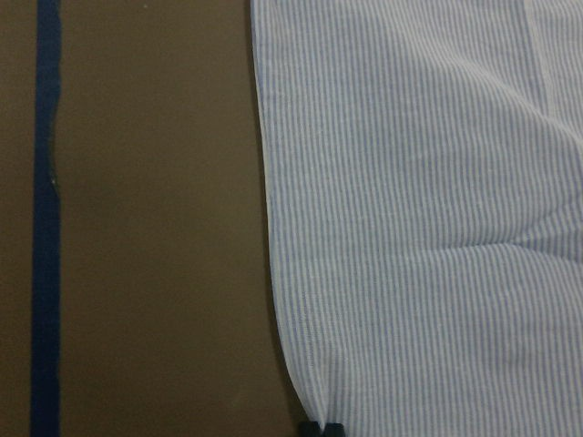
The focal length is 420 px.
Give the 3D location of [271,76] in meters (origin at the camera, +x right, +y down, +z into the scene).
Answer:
(-0.009, -0.063, 0.185)

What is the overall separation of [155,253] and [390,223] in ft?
0.316

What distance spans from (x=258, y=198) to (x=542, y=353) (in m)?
0.132

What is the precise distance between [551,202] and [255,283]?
132 millimetres

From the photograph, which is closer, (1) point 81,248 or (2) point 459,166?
(1) point 81,248

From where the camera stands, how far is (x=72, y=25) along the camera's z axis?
0.181 m

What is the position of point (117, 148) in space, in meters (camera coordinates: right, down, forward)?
(-0.071, -0.029, 0.172)

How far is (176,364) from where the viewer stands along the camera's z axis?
158mm

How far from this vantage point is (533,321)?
6.87 inches

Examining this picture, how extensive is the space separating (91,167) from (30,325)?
6.3 centimetres

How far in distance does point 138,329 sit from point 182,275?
2.5cm

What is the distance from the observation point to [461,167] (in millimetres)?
184

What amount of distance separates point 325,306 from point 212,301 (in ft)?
0.146

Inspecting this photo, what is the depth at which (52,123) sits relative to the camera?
171mm

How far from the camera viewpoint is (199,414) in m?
0.156

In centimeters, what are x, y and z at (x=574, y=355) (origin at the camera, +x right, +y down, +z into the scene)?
(11.6, 5.5, 17.4)

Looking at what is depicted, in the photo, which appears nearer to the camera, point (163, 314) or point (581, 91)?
point (163, 314)

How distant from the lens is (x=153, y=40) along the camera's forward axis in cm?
18.4

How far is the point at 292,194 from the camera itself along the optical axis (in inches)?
6.95

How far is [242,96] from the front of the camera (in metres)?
0.183

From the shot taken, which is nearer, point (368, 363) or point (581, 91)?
point (368, 363)
